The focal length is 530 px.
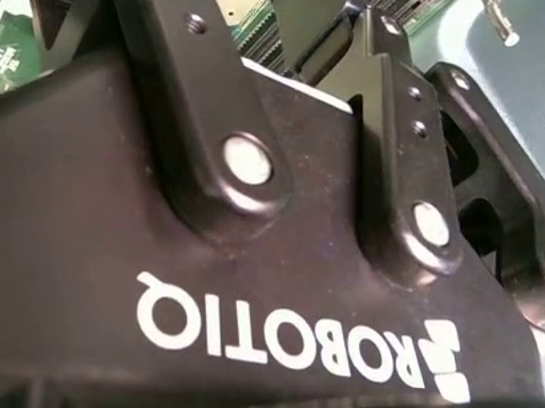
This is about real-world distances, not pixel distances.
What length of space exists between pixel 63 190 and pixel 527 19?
151mm

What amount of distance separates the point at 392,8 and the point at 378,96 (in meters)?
0.088

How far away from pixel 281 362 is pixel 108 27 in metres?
0.067

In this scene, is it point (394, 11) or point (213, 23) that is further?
point (394, 11)

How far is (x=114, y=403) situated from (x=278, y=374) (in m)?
0.021

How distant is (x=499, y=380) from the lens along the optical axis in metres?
0.089

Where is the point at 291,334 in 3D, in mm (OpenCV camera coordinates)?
(2, 17, 71)

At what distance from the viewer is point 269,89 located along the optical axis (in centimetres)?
9.3

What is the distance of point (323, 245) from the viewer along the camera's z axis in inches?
3.24

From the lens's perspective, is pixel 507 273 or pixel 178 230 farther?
pixel 507 273

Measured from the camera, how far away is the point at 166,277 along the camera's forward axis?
6.4 centimetres

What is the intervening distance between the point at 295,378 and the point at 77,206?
34 mm

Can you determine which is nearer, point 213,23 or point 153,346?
point 153,346

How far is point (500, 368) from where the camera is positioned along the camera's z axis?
0.091 meters

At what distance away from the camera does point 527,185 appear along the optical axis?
0.389ft

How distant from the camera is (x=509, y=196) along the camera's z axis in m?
0.120

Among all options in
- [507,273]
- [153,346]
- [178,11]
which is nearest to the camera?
[153,346]

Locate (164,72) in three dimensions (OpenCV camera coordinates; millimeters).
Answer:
(-15, -18, 72)

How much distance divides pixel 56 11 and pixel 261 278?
0.094 metres

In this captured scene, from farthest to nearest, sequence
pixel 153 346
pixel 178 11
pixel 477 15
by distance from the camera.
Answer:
pixel 477 15 > pixel 178 11 > pixel 153 346

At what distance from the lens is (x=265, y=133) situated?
0.241 ft

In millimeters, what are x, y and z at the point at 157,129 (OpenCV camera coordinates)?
(-16, -10, 72)

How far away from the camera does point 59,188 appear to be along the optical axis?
0.062 metres
